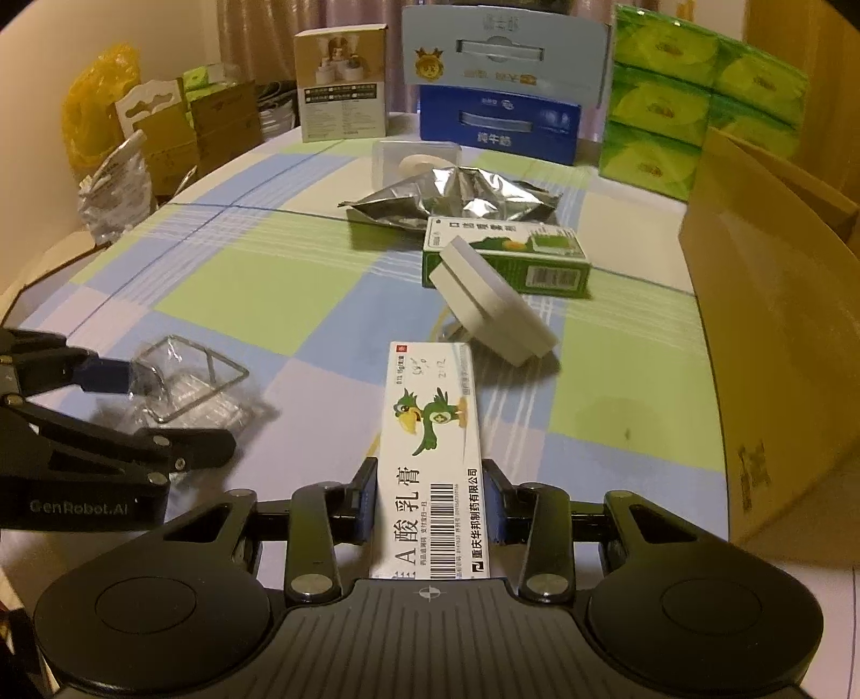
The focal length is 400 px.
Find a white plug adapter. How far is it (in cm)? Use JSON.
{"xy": [492, 306], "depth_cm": 18.0}
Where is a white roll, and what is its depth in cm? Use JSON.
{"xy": [416, 156], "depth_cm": 34.2}
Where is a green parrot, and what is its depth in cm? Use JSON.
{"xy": [432, 446], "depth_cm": 13.9}
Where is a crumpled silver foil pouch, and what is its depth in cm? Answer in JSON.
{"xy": [461, 201], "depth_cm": 31.7}
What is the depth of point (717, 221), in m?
0.237
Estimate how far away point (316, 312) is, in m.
0.256
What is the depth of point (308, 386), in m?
0.211
